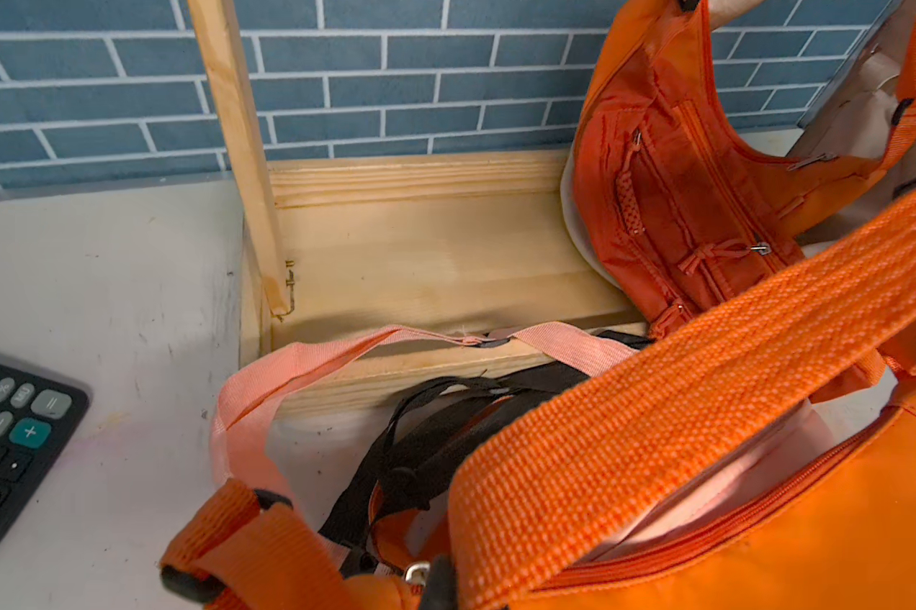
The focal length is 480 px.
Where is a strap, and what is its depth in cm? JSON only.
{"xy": [588, 461], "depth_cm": 9.5}
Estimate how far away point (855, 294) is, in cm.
11.9
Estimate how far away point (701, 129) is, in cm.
42.2
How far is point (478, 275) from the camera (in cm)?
48.1
